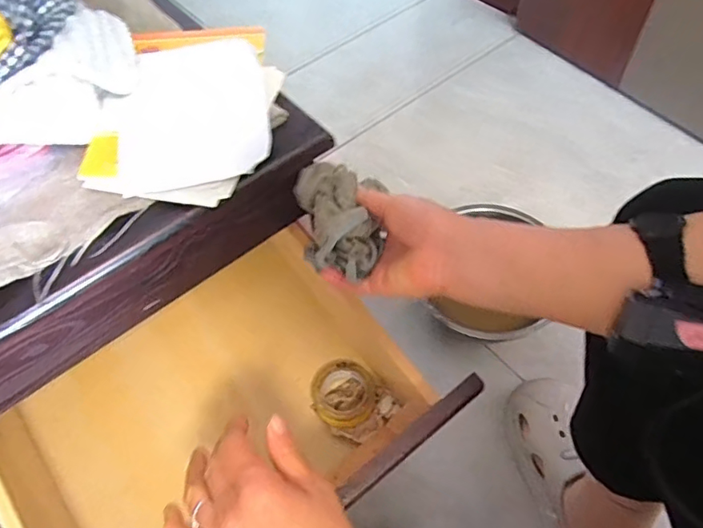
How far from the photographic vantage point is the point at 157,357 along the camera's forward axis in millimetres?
530

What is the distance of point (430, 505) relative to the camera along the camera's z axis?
0.64 metres

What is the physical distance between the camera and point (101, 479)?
1.609 feet

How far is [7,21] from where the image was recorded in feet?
1.14

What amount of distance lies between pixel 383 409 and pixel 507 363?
256mm

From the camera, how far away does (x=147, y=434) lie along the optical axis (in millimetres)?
516

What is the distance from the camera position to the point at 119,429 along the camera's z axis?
509 mm

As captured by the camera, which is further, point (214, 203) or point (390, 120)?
point (390, 120)

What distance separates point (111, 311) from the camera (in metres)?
0.38

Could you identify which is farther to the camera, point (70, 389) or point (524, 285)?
point (70, 389)

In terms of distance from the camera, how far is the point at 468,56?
1026 mm

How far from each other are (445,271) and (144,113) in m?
0.26

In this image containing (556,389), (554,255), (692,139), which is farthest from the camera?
(692,139)

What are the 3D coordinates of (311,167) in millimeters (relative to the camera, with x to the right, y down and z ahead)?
(-32, -78, 420)

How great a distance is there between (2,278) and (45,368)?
85mm

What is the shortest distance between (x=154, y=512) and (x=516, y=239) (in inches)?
16.46

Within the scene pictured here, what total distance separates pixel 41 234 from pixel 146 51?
185 millimetres

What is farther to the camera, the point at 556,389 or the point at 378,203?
the point at 556,389

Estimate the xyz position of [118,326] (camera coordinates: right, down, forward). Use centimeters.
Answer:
(-17.7, 4.7, 39.5)

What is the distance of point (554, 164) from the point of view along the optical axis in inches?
34.53

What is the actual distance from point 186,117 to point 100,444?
1.063 ft

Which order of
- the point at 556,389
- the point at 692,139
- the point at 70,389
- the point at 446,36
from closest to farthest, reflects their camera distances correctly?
the point at 70,389
the point at 556,389
the point at 692,139
the point at 446,36

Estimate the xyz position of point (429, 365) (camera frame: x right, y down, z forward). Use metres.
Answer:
(0.108, 0.140, 0.726)
